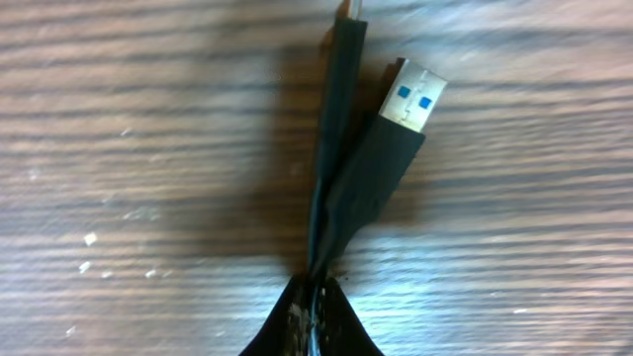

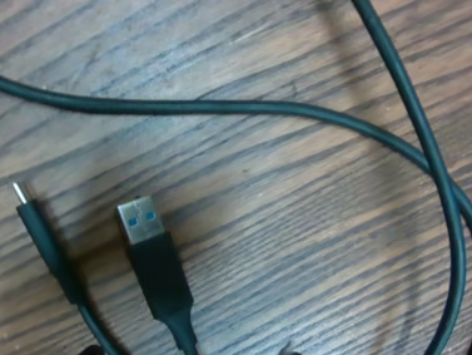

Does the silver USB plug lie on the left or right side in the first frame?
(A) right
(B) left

(A)

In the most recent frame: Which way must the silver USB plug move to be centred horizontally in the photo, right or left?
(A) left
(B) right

(B)

